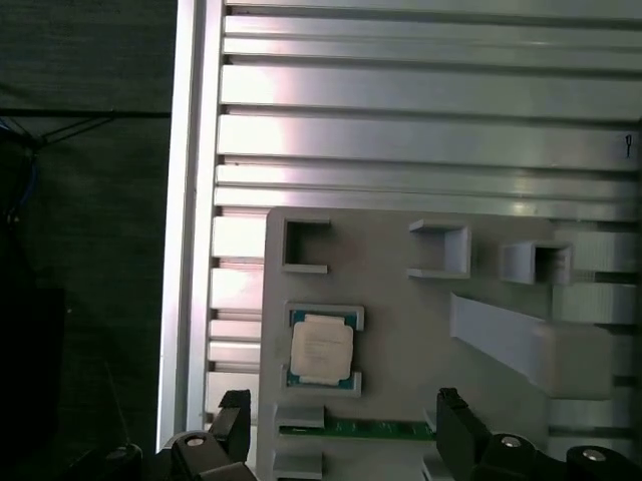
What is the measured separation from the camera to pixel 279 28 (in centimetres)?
31.3

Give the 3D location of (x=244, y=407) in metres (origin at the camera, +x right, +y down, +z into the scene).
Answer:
(-0.025, 0.055, 0.134)

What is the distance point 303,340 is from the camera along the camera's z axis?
283mm

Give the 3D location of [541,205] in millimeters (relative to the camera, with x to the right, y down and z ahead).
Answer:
(173, -30, 307)

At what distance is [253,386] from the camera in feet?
0.99

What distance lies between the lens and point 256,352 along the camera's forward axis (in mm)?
305

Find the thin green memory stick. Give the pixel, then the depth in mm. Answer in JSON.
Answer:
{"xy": [356, 430], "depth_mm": 278}

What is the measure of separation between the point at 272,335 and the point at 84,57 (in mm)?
1299

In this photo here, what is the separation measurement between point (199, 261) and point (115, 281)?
3.261 feet

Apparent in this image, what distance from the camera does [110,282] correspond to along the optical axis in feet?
3.81

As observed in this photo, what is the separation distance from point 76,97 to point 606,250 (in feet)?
4.54

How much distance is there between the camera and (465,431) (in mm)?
113

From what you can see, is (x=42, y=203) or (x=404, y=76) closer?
(x=404, y=76)

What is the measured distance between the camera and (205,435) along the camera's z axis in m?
0.11

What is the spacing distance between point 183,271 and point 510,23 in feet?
1.06

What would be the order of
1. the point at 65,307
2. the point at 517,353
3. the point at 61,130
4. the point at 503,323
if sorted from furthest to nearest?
1. the point at 65,307
2. the point at 61,130
3. the point at 503,323
4. the point at 517,353

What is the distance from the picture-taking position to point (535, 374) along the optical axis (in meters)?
0.17
